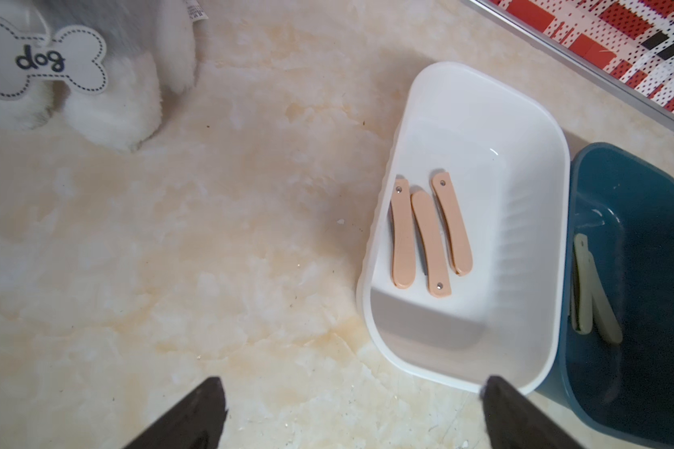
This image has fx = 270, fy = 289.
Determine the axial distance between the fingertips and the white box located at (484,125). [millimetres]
240mm from the fingertips.
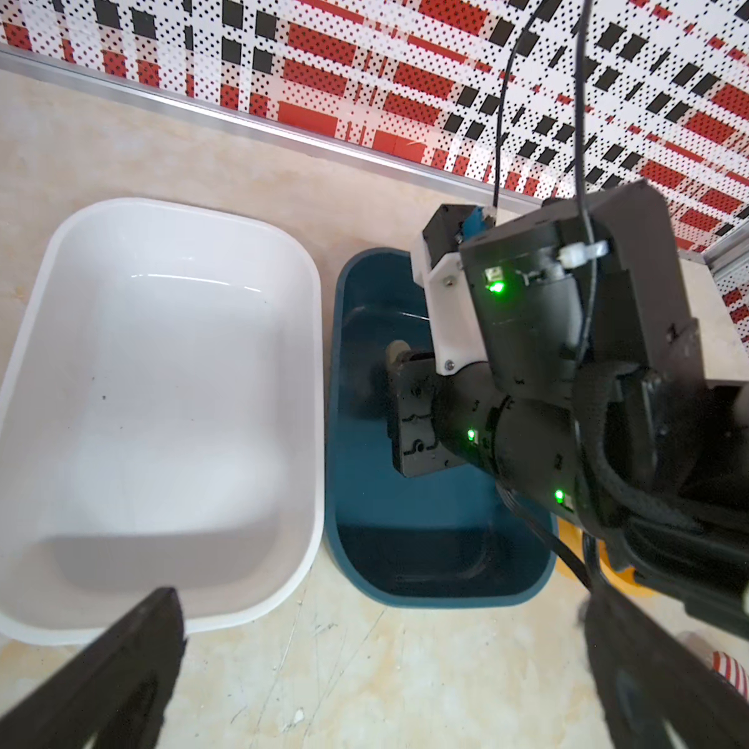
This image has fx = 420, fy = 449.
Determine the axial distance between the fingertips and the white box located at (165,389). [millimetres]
198mm from the fingertips.
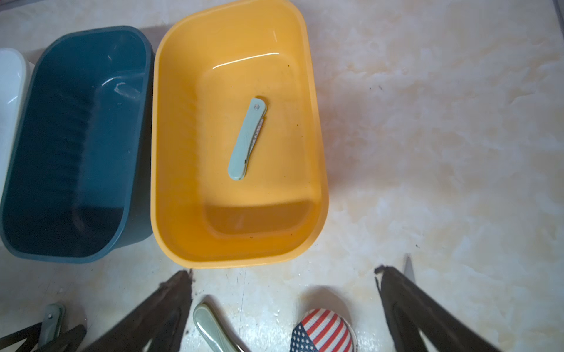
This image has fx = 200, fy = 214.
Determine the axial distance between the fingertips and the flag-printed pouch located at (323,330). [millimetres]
39mm from the fingertips.
